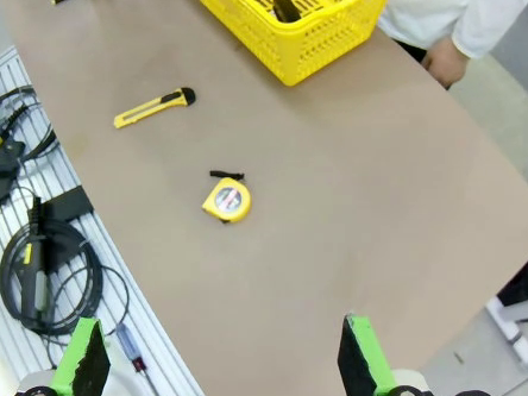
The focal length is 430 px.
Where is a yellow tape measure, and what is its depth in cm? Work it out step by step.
Location: (227, 202)
Edge pixels: (224, 221), (230, 174)
Span in pixels = √((230 − 224)² + (221 − 174)²) = 47 px
Physical span ≈ 7.1 cm
Distance = focal length × physical span / span in pixels = 430 × 7.1 / 47 = 65.0 cm
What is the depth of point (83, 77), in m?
0.768
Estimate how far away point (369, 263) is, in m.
0.579
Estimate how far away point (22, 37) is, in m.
0.844
